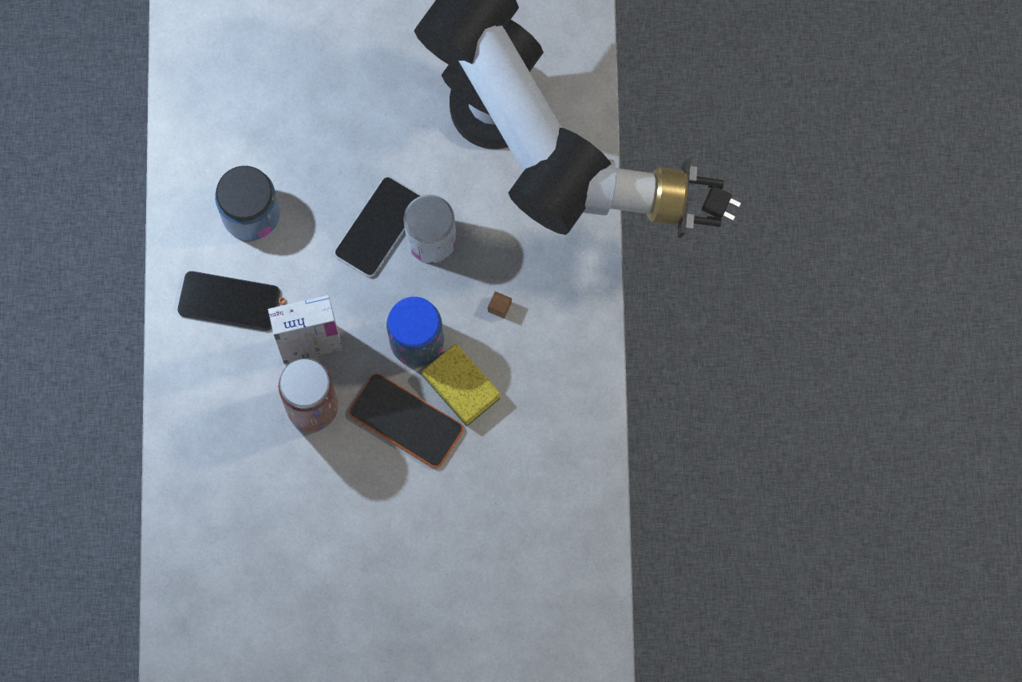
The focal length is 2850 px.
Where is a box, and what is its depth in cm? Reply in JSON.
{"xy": [305, 329], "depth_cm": 406.2}
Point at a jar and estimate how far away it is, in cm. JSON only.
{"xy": [415, 331], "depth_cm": 410.4}
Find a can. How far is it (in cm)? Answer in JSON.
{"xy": [430, 228], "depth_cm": 414.6}
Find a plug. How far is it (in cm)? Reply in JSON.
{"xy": [718, 203], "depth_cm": 403.0}
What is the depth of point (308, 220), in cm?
426.7
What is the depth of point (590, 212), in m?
3.998
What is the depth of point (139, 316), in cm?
494.5
